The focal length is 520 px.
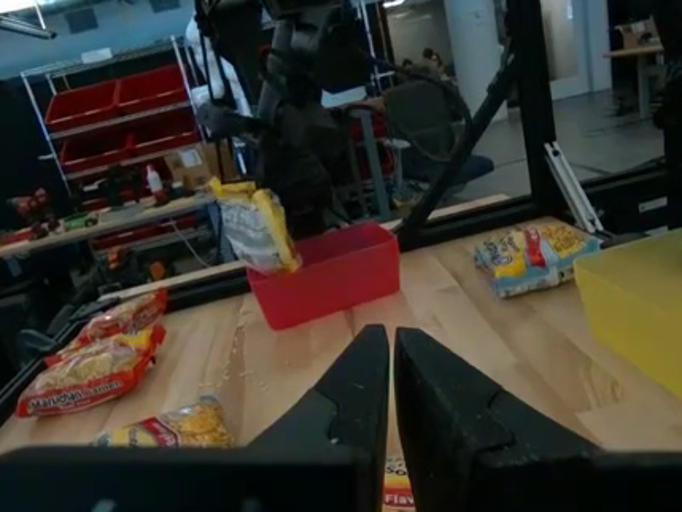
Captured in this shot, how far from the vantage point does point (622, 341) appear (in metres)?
0.40

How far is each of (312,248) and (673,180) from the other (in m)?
0.56

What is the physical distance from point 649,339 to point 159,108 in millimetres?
3512

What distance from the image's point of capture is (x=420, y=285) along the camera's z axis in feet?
2.09

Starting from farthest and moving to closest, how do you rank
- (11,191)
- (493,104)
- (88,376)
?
(11,191) → (493,104) → (88,376)

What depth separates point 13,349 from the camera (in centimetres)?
266.6

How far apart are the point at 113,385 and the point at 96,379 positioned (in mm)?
20

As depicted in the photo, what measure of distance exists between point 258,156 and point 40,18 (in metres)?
4.25

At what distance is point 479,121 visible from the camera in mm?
732

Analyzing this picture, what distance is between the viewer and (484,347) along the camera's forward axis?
472 millimetres

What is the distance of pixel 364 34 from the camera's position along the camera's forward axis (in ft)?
1.63

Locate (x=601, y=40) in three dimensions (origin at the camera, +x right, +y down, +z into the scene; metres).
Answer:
(2.307, -1.905, 4.490)

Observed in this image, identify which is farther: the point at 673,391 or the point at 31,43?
the point at 31,43

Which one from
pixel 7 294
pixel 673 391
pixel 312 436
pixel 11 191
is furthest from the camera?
pixel 11 191

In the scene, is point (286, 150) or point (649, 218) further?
point (649, 218)

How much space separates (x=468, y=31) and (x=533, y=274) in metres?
4.13

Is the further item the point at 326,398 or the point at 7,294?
the point at 7,294

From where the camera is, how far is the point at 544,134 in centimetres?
74.0

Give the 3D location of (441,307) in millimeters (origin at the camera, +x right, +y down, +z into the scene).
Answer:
(111, 57, 567)

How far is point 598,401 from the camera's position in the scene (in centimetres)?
36.6

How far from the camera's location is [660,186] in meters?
0.78

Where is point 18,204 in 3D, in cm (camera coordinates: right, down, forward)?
(-167.5, -26.8, 269.4)

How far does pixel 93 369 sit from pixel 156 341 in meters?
0.09
